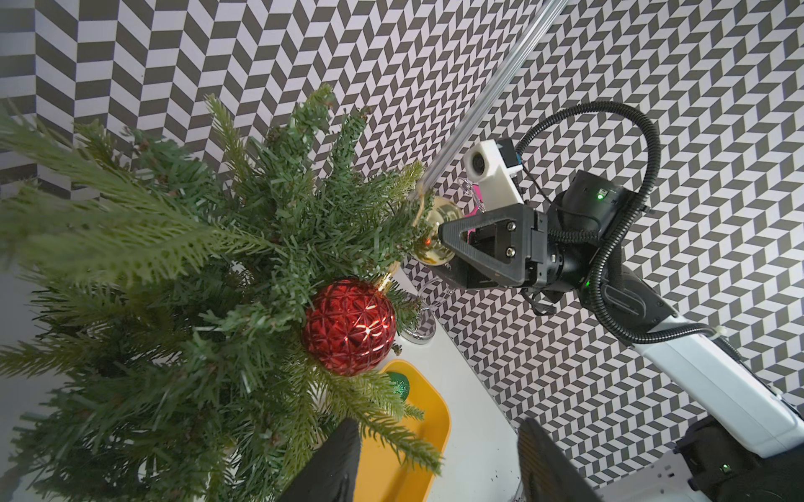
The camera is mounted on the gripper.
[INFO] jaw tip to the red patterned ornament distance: 6.8 cm
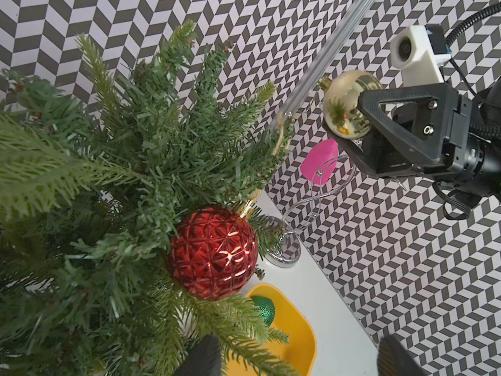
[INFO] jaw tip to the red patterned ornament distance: 7.2 cm
